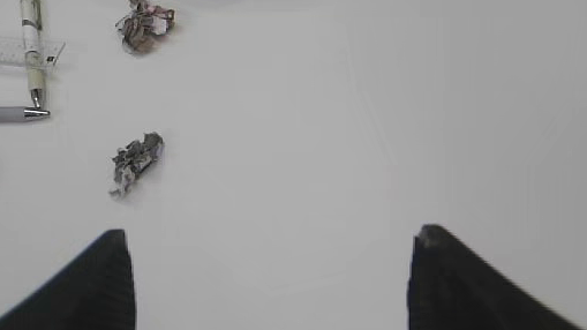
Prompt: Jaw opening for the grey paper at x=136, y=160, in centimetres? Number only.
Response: 2.4

